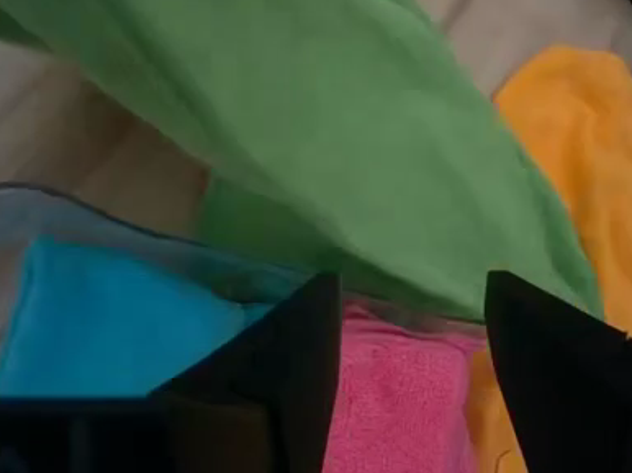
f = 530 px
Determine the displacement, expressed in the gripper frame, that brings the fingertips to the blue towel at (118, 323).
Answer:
11.4 cm to the left, 6.3 cm down and 9.0 cm forward to reach the blue towel at (118, 323).
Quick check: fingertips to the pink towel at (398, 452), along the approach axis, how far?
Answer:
8.7 cm more.
